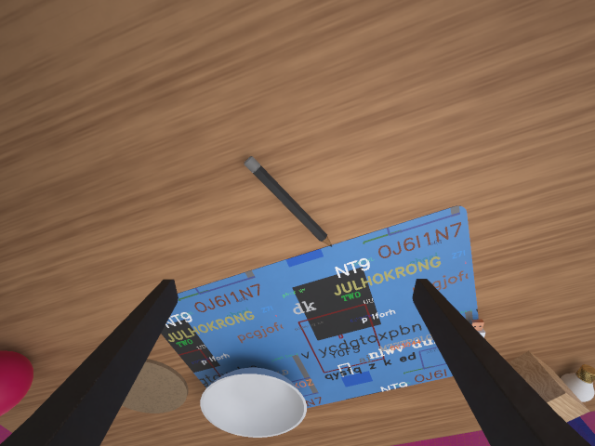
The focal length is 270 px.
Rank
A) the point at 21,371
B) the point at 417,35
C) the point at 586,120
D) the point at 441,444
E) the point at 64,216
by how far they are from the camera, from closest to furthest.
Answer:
1. the point at 417,35
2. the point at 586,120
3. the point at 64,216
4. the point at 21,371
5. the point at 441,444

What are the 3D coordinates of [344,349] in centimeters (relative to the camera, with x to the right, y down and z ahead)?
(5.3, 14.4, 30.7)

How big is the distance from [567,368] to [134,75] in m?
0.529

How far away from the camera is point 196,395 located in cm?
34.6

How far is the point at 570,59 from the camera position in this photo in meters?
0.183

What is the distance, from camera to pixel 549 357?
31.2cm

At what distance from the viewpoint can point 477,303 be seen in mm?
277

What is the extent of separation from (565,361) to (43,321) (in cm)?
58.8

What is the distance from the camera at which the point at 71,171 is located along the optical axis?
0.218 meters

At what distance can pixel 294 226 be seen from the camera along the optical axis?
0.239 metres

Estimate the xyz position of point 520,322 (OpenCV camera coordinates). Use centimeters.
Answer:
(23.7, 10.6, 28.9)

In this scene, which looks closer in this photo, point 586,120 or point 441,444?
point 586,120

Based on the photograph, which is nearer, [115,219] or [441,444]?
[115,219]

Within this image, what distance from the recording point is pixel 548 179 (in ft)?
0.721

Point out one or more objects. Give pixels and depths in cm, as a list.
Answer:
- coaster [156,389]: 33.5 cm
- pencil [286,200]: 21.9 cm
- bulb [581,382]: 30.3 cm
- block [548,386]: 27.7 cm
- bowl [254,403]: 34.6 cm

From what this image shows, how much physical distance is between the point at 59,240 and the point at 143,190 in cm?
10.1

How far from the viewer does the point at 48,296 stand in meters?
0.276

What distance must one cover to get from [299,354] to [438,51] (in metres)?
0.309
